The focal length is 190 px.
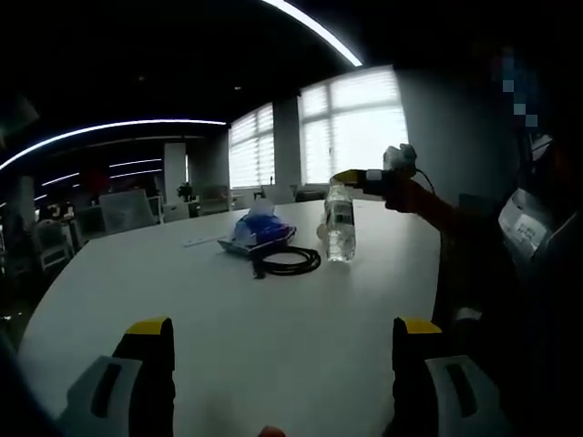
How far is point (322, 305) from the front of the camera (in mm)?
231

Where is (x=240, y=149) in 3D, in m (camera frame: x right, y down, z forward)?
(-1.222, -1.996, 4.445)

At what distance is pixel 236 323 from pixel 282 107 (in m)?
3.935

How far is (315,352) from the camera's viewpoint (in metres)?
0.153

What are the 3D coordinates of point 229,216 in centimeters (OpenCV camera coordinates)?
(-32.6, -7.0, 100.4)

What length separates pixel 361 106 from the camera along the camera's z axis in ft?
7.100

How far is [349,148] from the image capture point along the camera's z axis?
248.4 cm

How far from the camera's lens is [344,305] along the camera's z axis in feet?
0.743

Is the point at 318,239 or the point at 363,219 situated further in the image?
the point at 363,219

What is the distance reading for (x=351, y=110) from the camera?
7.539 feet

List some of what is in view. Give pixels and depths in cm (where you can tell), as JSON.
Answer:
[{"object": "dark ceiling", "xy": [183, 55]}, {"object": "white table", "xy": [272, 337], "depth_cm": 17.7}]

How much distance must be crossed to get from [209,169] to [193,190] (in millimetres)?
2396

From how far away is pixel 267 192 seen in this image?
2173mm

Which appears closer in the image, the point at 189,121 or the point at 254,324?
the point at 254,324

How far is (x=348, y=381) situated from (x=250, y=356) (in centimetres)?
9.1

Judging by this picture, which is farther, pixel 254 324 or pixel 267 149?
pixel 267 149

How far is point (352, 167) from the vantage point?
2.512m

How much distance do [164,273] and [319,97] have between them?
10.918 ft
